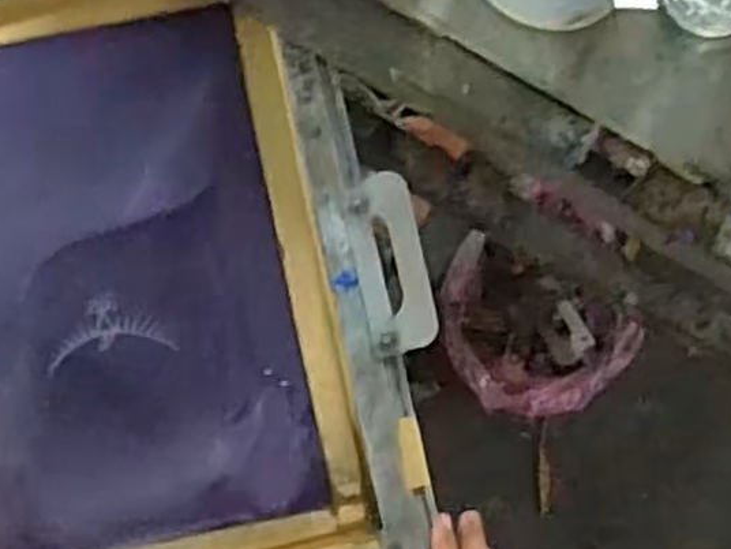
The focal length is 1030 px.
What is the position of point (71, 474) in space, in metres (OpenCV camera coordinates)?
(-0.208, 0.141, 0.715)

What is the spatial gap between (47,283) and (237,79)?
20.2 cm

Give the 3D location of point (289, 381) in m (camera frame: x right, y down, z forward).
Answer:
(-0.054, 0.076, 0.726)

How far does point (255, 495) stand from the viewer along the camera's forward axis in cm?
71.2

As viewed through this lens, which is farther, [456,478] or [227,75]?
[456,478]

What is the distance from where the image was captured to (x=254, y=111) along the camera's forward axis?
0.756 metres

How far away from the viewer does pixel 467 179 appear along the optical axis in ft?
2.540

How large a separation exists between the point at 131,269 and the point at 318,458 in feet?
0.624

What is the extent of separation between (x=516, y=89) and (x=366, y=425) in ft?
0.808

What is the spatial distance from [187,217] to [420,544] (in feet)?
0.933

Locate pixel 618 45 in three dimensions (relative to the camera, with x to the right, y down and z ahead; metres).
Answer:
(0.160, -0.144, 0.669)

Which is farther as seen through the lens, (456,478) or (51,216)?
(456,478)

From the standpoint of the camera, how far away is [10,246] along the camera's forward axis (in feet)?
2.399

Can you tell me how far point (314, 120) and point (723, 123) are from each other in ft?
0.899

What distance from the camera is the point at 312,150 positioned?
73.8 cm

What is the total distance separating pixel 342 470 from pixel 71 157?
11.70 inches

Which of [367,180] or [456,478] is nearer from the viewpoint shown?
[367,180]

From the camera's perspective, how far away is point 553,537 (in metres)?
1.454

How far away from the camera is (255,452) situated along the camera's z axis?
2.353 feet

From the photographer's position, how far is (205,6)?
0.740 m

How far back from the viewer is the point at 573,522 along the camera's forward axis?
1.452 m
